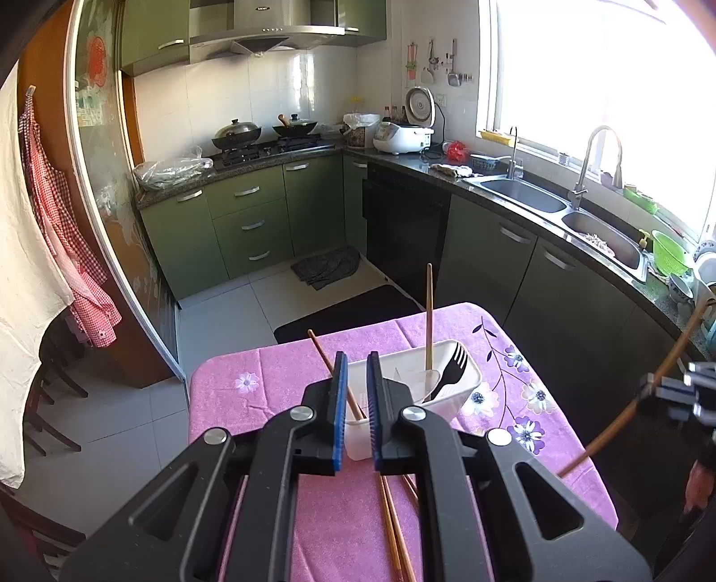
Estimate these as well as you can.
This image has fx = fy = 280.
Seen from the camera, point (465, 399) lies at a depth of 0.8 feet.
From the viewpoint of this photo, point (391, 248) is 4.9 feet away.
Point (301, 141) and point (274, 495) are 6.3 feet apart.
